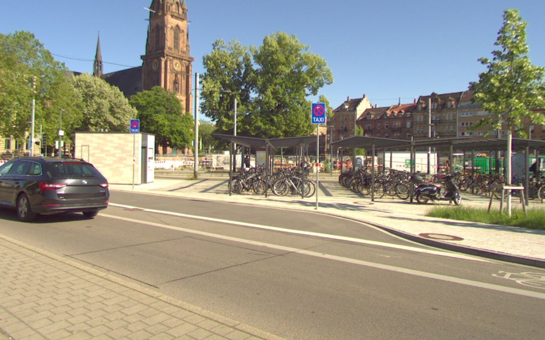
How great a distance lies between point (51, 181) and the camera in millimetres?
8471

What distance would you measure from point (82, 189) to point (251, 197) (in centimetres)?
902

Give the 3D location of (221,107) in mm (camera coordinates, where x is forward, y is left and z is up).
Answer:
(60762, 7917, 9281)

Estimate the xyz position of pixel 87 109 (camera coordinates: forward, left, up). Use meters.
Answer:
(67.20, 32.21, 10.12)

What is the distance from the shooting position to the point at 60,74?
206 ft

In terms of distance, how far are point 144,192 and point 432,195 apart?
1179 cm

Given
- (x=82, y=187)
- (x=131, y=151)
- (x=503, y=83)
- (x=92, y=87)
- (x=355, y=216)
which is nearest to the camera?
(x=82, y=187)

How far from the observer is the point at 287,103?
57417 mm

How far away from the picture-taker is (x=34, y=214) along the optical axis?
855 cm

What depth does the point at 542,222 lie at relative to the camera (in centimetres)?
1058

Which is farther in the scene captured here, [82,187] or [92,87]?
[92,87]

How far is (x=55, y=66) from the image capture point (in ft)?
201

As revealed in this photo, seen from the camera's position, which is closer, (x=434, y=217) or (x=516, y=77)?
(x=516, y=77)

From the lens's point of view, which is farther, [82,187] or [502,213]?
[502,213]

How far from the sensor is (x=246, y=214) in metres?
11.5

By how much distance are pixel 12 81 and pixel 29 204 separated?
199 ft

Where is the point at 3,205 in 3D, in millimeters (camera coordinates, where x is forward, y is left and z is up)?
(9155, 6403, -822)

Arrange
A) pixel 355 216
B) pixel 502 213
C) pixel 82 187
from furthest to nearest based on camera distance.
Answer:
pixel 502 213 > pixel 355 216 > pixel 82 187

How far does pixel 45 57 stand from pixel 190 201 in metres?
60.1

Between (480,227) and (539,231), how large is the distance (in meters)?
1.26

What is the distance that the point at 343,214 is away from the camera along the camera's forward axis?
11466mm

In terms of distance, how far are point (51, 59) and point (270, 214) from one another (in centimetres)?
6413

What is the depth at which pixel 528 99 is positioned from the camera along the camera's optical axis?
1147 cm
